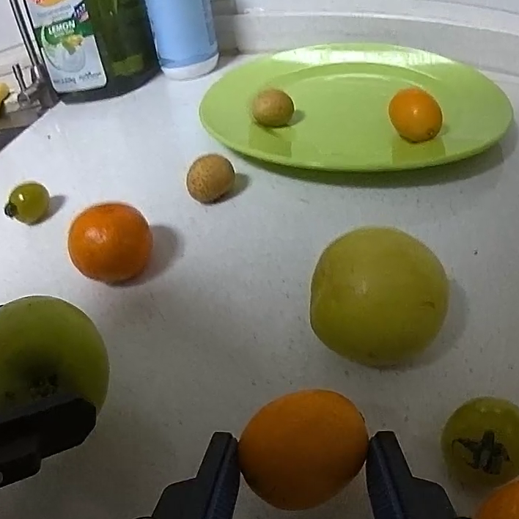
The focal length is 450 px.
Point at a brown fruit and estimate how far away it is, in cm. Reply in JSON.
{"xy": [210, 178], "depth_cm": 23.2}
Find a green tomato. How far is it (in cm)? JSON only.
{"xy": [488, 440], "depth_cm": 12.3}
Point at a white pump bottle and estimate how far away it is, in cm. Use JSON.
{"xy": [176, 9], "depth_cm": 32.2}
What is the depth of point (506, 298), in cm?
18.7
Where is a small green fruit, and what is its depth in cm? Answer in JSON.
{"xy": [28, 201], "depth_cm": 24.3}
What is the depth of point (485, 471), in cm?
12.2
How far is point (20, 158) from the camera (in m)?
0.329
